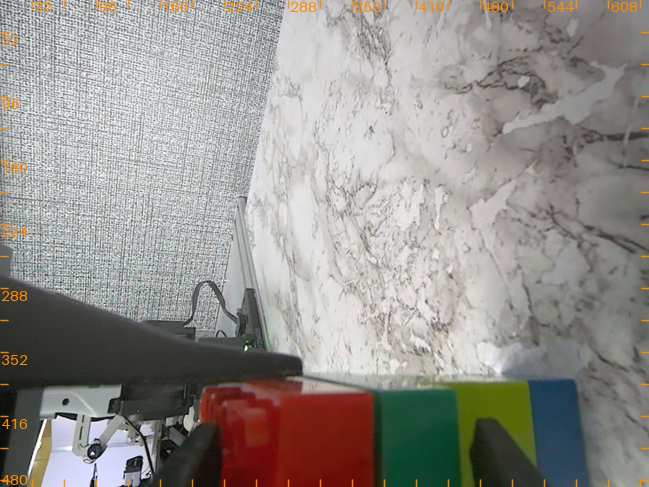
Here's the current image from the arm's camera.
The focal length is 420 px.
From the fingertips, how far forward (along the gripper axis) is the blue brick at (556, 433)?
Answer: about 19 mm
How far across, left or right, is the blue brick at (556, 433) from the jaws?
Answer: 60 mm right
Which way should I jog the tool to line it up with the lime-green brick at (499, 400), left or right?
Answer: right
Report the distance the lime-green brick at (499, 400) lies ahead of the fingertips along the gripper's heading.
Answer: about 19 mm
